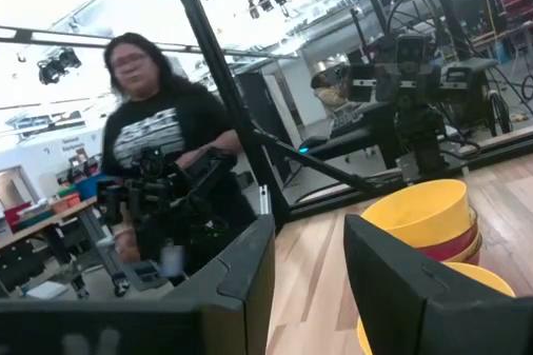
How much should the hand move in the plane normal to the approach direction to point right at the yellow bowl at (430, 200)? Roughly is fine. 7 inches to the right, 5 inches down
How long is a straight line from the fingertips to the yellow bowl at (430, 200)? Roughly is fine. 14 inches
